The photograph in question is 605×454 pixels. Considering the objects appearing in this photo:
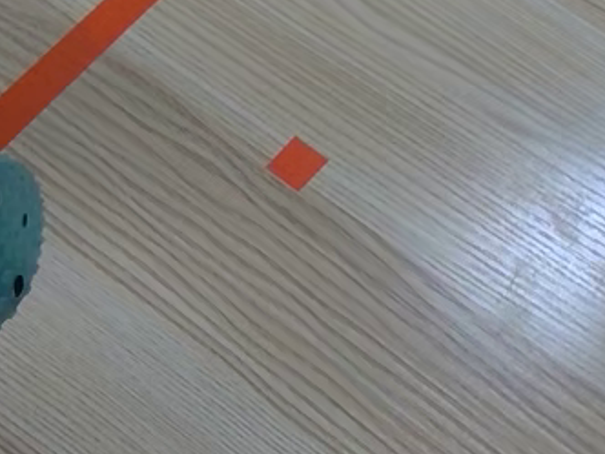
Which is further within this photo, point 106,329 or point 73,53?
point 73,53

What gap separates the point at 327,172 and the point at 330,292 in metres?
0.054

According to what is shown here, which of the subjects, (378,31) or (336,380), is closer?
(336,380)

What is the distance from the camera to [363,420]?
0.953ft

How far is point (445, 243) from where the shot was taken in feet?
1.018

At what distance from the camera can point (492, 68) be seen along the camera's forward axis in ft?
1.100

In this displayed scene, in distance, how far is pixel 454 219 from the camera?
313 millimetres

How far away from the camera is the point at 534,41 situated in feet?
1.111

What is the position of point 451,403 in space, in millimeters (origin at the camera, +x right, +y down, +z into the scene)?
(61, 72, 291)

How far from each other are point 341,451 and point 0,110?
0.693ft

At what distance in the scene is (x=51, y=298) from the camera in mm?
310

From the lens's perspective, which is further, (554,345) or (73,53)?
(73,53)

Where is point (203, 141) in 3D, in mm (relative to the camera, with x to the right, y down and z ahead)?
(-44, -39, 328)

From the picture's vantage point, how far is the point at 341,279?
1.009 feet

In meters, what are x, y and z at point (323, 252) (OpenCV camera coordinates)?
(0.010, 0.011, 0.311)

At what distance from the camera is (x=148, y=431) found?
0.293 metres

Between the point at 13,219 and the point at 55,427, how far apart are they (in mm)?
208

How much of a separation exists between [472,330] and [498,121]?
10.0 cm

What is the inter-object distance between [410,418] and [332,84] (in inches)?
6.04

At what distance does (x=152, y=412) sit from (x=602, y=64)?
259 mm

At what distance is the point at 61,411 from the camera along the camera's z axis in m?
0.296
